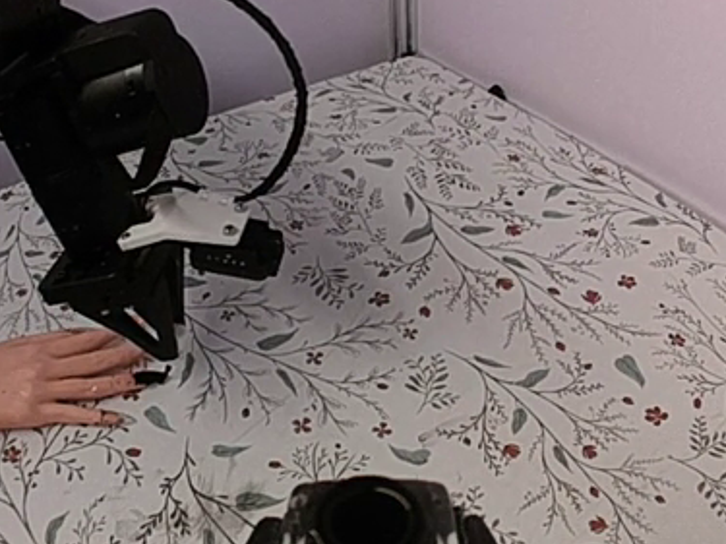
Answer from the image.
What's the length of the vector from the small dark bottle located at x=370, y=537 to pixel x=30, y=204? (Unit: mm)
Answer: Roughly 697 millimeters in a straight line.
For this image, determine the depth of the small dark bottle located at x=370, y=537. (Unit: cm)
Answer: Approximately 8.1 centimeters.
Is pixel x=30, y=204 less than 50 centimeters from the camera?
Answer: nope
